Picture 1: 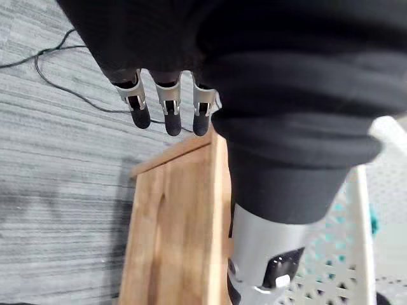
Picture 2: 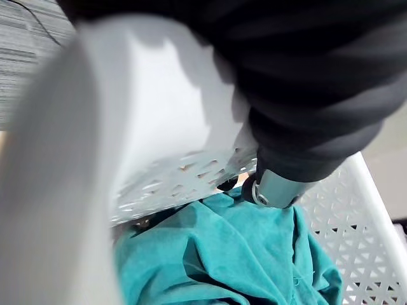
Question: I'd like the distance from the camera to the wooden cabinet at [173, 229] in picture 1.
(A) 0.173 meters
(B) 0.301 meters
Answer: B

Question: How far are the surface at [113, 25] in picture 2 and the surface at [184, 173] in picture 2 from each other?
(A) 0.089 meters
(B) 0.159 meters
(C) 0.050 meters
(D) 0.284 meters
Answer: C

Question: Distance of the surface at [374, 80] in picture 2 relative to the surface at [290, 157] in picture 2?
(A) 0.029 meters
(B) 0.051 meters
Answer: A

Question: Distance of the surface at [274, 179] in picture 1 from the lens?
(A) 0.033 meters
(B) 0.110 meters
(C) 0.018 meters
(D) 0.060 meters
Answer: D

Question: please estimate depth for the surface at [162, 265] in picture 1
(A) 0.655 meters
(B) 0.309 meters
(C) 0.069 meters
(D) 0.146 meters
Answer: B

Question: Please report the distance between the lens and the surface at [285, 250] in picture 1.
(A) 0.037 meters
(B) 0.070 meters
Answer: B

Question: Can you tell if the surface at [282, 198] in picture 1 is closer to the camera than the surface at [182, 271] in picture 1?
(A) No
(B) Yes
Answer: B

